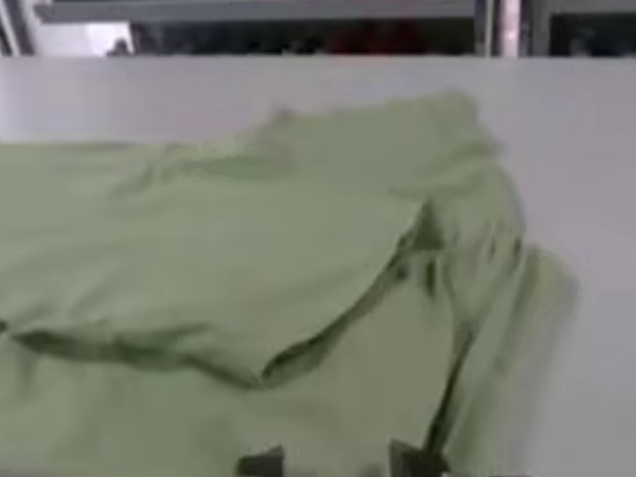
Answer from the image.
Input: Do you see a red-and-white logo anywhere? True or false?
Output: False
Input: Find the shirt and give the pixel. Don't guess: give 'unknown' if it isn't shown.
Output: (143, 272)
